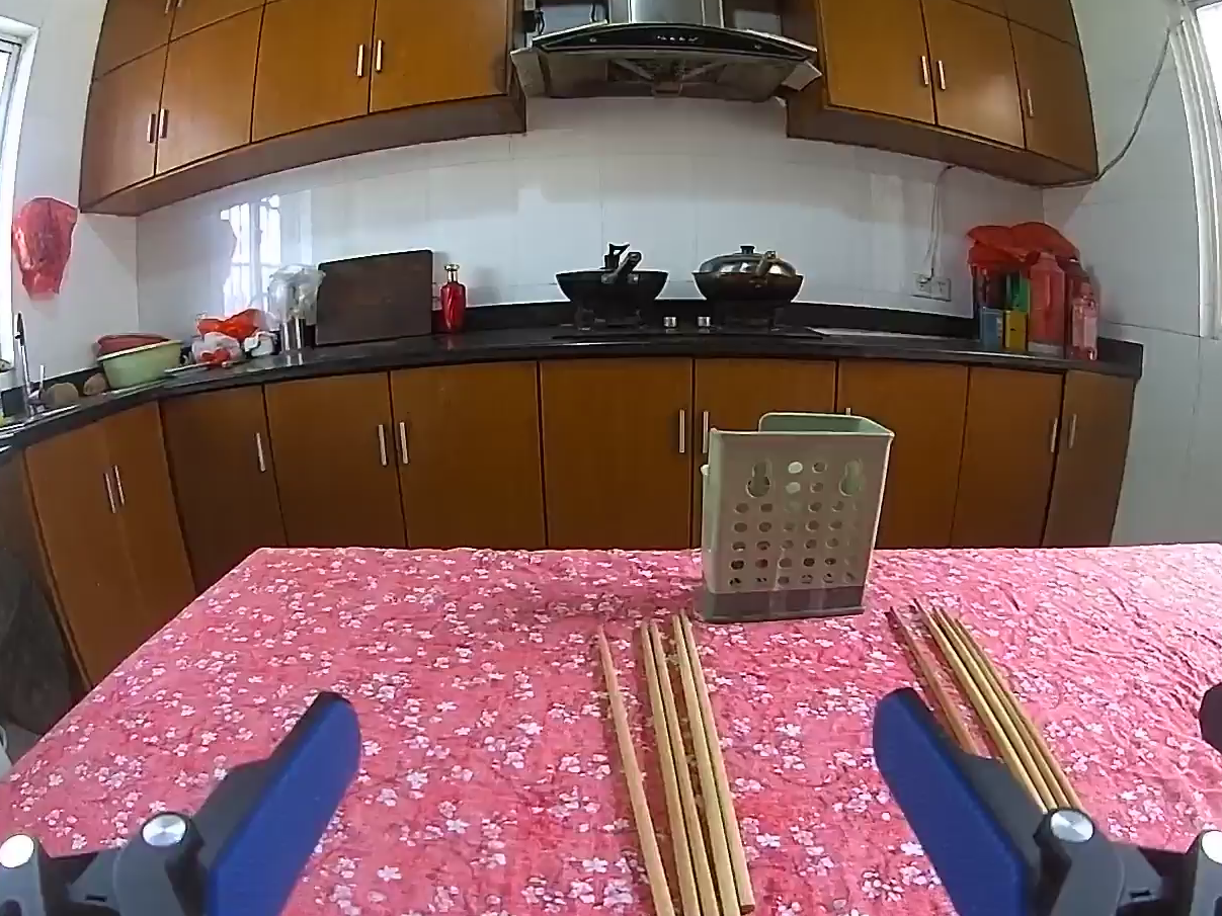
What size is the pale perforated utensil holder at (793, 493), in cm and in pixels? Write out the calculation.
True size ≈ 15.2 cm
Opposite edges: (795, 617), (798, 413)
Size in the image = √((798 - 795)² + (617 - 413)²) = 204 px
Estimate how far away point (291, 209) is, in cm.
174.0
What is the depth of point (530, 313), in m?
1.89
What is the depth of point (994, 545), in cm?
164.2
